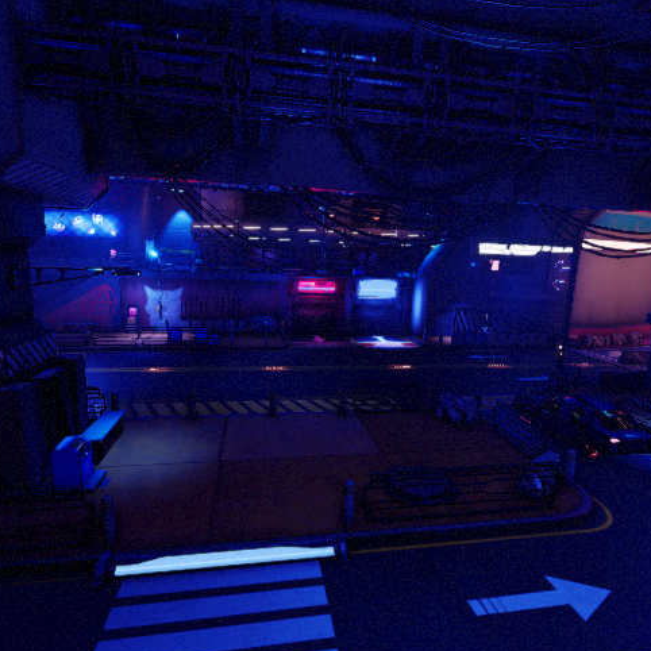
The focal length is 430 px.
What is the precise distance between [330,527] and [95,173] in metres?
12.6

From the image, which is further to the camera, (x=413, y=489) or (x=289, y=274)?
(x=289, y=274)

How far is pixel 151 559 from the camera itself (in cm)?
847

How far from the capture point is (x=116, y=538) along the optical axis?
9.09 metres

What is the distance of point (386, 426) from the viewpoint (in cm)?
1579

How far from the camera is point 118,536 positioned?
9135 millimetres

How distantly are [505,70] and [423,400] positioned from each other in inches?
504

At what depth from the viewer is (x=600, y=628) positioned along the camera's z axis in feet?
23.6

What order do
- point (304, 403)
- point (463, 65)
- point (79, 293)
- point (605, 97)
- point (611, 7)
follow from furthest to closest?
point (79, 293), point (304, 403), point (463, 65), point (605, 97), point (611, 7)

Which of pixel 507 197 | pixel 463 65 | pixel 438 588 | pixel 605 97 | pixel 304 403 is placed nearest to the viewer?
pixel 438 588

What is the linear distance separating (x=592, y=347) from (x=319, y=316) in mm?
21925

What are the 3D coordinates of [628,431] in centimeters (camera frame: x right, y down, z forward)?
(923, 325, 1278)

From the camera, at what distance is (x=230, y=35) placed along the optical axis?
38.3ft

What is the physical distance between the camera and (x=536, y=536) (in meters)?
9.72

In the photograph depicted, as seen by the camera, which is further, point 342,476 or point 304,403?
point 304,403

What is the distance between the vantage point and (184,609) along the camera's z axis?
24.5ft

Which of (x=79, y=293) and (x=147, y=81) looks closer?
(x=147, y=81)

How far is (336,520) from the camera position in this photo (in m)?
9.87

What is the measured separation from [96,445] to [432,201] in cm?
2644

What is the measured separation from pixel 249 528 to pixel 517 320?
1163 inches

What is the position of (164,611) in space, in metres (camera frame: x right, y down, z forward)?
(-2.83, 5.03, 7.44)

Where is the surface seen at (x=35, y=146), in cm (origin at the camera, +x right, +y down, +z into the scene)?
(-679, -416, 1052)

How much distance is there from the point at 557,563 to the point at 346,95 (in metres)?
11.8
